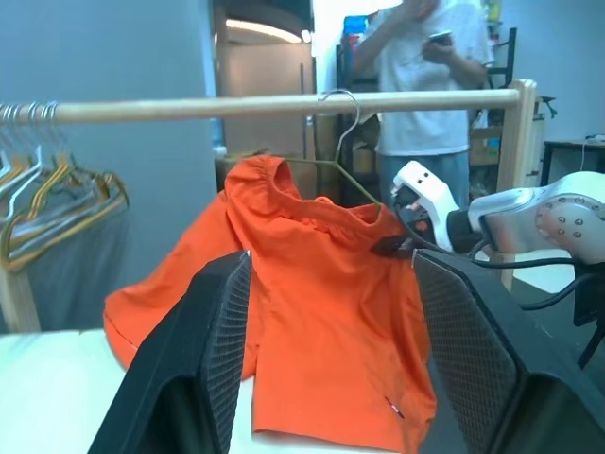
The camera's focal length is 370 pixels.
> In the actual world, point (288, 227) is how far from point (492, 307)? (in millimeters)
~421 millimeters.
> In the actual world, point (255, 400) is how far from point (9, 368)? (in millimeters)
~347 millimeters.
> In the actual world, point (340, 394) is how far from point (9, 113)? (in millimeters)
~530 millimeters.
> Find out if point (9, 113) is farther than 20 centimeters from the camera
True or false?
True.
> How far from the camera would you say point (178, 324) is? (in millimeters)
~69 millimeters.
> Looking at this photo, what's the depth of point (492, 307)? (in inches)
~2.7 inches.
